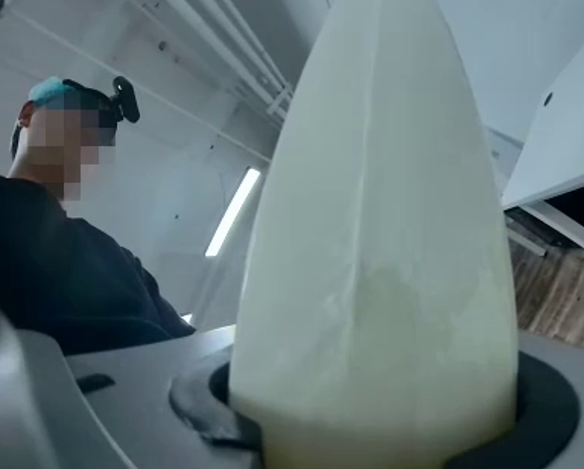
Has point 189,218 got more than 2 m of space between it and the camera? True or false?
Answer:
true
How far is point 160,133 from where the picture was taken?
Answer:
2.45 m
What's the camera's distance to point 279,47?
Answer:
2.04 m
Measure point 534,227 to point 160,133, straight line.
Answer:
3.60 m
